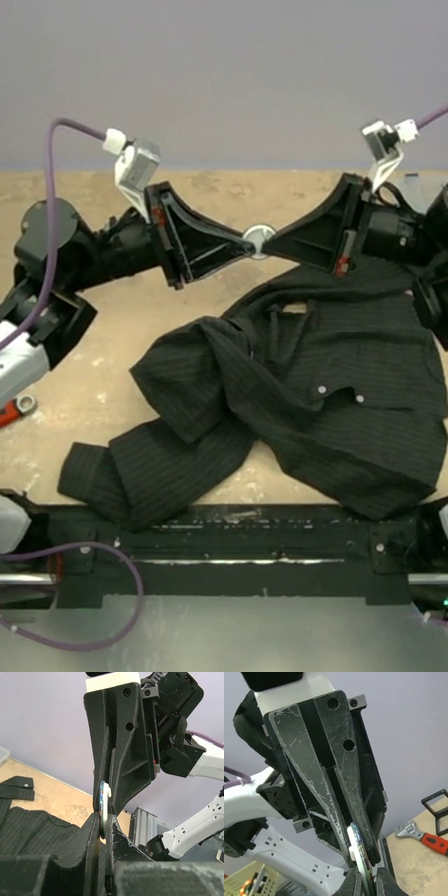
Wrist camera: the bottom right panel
**Question:** Please verify whether the lens is less than 60 in from the red-handled wrench at <428, 839>. Reply YES or NO.
**Answer:** YES.

**Question:** distance camera the point at <337, 861>
Measure in inches.
**Answer:** 37.7 in.

**Question:** From the camera's point of view, how much farther is the point at <399, 813> than the point at <359, 797> (inches)?
**Answer:** 27.0 in.

**Question:** Find the distance between the point at <264, 778> and the camera. Measure in inches.
**Answer:** 16.2 in.

**Question:** Say the depth of the point at <288, 777>. Measure in inches.
**Answer:** 9.1 in.

**Question:** How far is the point at <305, 819> from where the picture was taken (inches)?
**Answer:** 9.6 in.

**Question:** the depth at the point at <408, 684> (inches)?
**Answer:** 27.6 in.

